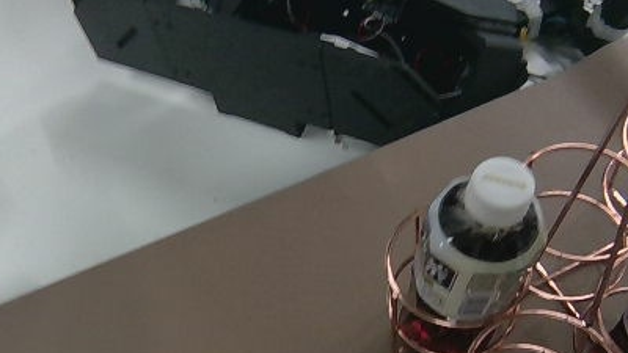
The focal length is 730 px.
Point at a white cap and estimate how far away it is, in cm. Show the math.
Location: (498, 195)
Opposite edges: (483, 224), (516, 160)
Span in pixels = √((516 − 483)² + (224 − 160)²) = 72 px
Actual span ≈ 3.7 cm
Depth = focal length × actual span ÷ span in pixels = 730 × 3.7 ÷ 72 = 37.5 cm
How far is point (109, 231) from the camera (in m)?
0.69
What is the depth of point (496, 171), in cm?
37.1
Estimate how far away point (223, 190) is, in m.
0.69
